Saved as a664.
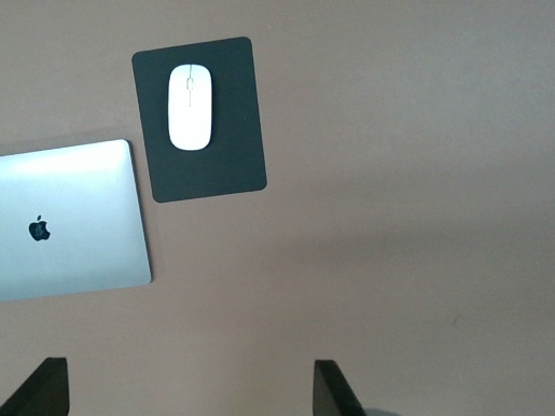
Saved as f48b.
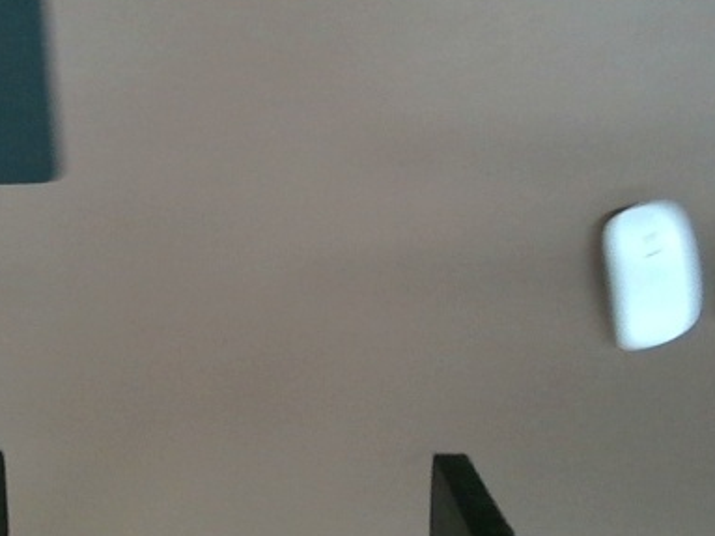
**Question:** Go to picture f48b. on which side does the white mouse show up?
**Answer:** Right.

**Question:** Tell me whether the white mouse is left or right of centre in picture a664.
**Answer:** Left.

